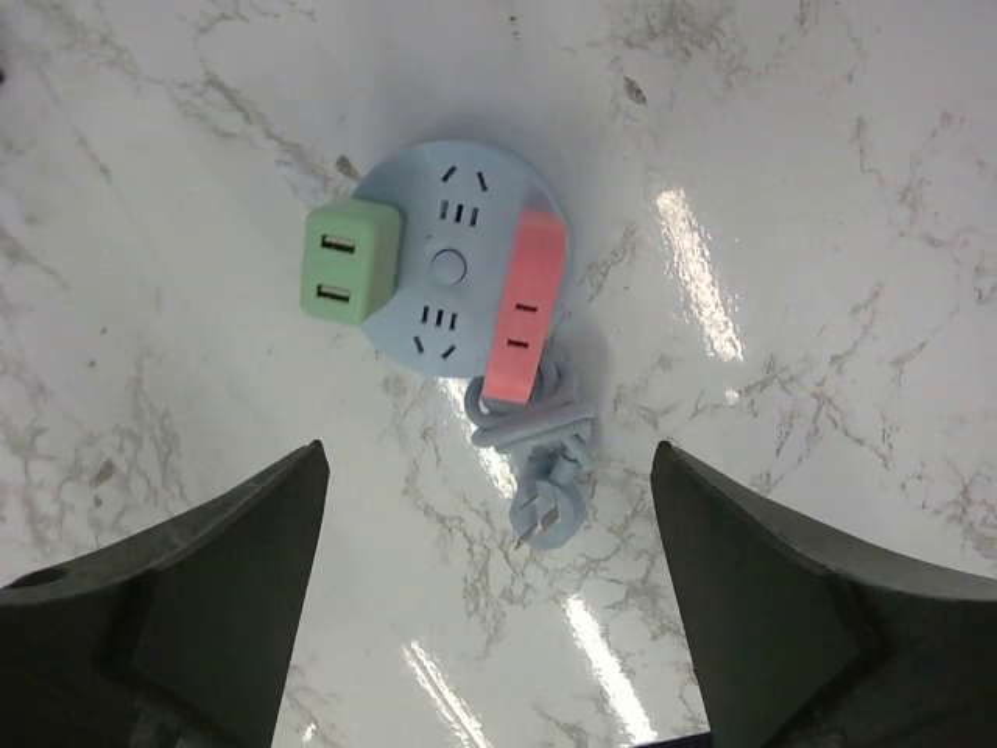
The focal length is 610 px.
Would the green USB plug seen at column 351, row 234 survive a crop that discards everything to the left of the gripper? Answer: no
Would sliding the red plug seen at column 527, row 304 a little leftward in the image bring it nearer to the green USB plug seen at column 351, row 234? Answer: yes
